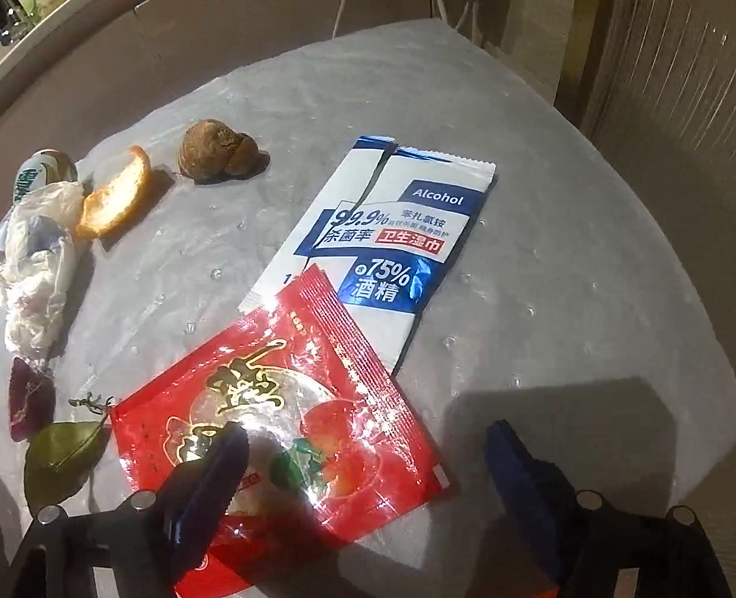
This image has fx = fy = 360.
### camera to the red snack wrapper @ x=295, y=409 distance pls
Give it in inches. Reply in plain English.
Roughly 4.9 inches.

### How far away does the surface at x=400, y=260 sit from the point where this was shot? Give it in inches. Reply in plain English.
It's 5.4 inches away.

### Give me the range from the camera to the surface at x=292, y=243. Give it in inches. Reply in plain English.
6.2 inches from the camera.

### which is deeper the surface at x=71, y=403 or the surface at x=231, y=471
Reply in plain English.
Looks like the surface at x=71, y=403.

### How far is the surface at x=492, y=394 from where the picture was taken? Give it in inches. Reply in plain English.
The depth is 4.7 inches.

